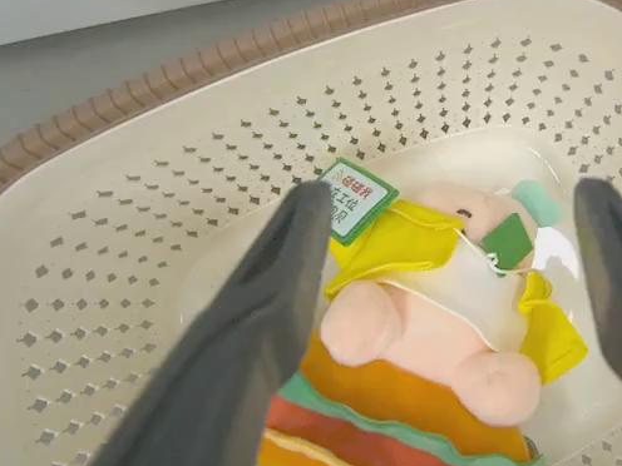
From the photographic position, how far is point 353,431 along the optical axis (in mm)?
273

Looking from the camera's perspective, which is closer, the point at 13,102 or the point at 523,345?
the point at 523,345

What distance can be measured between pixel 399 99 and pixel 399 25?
5.9 cm

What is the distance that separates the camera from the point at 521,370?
268mm

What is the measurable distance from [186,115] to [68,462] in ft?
0.470

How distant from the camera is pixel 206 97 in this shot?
0.813ft

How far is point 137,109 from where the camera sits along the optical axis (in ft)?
0.810

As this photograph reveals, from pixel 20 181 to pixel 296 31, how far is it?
0.374 ft

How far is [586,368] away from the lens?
32.4cm

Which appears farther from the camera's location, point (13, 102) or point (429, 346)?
point (13, 102)

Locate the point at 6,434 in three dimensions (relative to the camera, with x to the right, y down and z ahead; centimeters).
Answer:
(-10.6, 7.1, 25.9)

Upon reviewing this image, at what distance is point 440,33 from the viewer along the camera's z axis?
0.238 metres

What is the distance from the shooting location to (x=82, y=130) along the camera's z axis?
24.8 centimetres

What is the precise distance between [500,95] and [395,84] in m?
0.059

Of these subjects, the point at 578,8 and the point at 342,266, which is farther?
the point at 342,266

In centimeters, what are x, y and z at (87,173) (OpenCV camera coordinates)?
(-8.5, -2.4, 26.7)

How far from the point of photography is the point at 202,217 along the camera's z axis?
0.352 m

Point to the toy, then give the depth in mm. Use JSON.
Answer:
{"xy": [421, 378], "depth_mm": 276}

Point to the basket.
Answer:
(271, 35)
